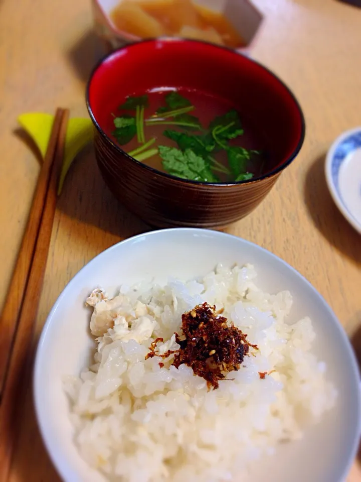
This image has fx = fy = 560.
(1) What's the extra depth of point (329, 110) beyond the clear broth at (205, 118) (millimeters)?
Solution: 80
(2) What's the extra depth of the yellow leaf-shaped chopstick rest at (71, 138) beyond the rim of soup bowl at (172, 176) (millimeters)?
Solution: 72
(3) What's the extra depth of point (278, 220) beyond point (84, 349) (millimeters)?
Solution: 80
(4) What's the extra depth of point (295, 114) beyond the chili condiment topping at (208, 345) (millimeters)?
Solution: 50
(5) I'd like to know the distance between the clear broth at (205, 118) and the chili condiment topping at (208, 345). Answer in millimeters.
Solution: 144
